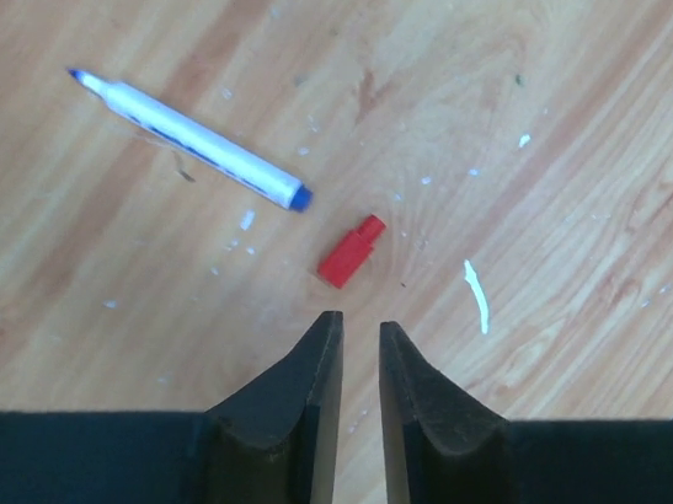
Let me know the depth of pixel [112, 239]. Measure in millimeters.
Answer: Pixel [112, 239] sits about 234 mm away.
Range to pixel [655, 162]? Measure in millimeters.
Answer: Close to 230 mm.
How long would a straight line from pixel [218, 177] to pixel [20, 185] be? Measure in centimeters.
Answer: My estimate is 8.5 cm.
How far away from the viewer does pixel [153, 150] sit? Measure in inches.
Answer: Its depth is about 9.1 in.
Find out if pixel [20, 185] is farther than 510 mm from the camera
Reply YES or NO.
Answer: NO
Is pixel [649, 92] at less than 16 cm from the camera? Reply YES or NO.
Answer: NO
